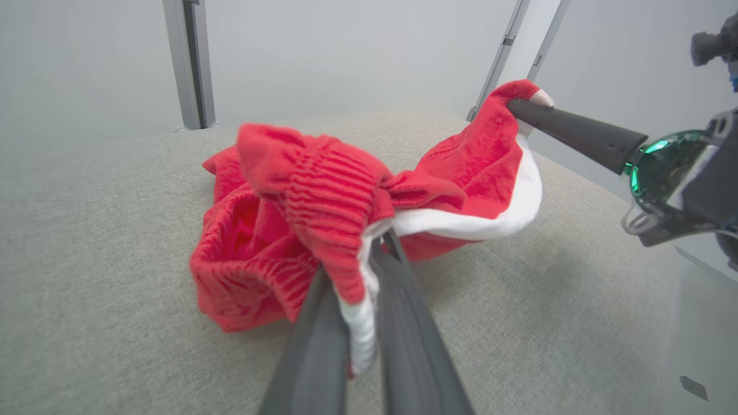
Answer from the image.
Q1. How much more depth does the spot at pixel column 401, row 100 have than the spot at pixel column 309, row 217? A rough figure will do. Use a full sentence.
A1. Depth-wise, the spot at pixel column 401, row 100 exceeds the spot at pixel column 309, row 217 by 838 mm.

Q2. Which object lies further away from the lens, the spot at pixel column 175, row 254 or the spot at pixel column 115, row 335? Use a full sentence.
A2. Between the spot at pixel column 175, row 254 and the spot at pixel column 115, row 335, the object deeper in the scene is the spot at pixel column 175, row 254.

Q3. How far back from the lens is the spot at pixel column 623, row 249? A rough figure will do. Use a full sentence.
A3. The range from the camera to the spot at pixel column 623, row 249 is 305 mm.

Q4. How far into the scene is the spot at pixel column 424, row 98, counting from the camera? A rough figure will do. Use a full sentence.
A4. Measured from the camera, the spot at pixel column 424, row 98 is 969 mm away.

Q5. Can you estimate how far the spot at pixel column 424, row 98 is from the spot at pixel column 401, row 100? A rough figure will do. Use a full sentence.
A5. The estimated distance from the spot at pixel column 424, row 98 to the spot at pixel column 401, row 100 is 107 mm.

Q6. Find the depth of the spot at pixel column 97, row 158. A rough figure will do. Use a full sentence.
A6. The camera sees the spot at pixel column 97, row 158 at a depth of 259 mm.

